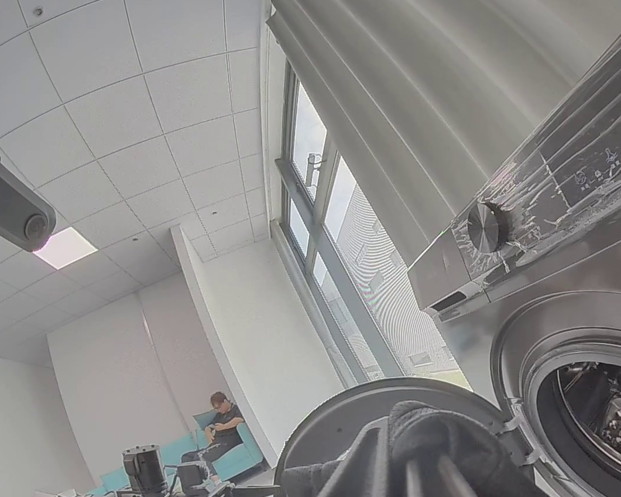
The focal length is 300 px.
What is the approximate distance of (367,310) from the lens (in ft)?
9.395

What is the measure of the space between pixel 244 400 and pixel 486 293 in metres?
3.173

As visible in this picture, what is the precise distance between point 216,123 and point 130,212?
4.244ft

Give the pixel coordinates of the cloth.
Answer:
(467, 451)

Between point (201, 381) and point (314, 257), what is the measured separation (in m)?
2.208

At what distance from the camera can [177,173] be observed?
115.41 inches

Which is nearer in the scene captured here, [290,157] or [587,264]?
[587,264]

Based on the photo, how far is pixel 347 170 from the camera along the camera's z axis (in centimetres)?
224.3

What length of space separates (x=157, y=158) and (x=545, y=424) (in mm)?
3097

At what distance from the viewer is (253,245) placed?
4.445 m

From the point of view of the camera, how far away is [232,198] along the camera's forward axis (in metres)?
3.635

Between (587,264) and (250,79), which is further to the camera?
(250,79)

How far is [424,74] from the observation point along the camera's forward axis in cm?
84.0

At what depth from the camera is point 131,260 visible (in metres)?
3.696

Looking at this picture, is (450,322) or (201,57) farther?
(201,57)

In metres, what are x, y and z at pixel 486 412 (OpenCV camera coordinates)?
(0.270, 0.269, 0.392)

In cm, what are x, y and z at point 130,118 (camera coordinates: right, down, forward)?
(-142.1, -97.4, 217.7)

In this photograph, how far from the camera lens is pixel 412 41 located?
2.746ft
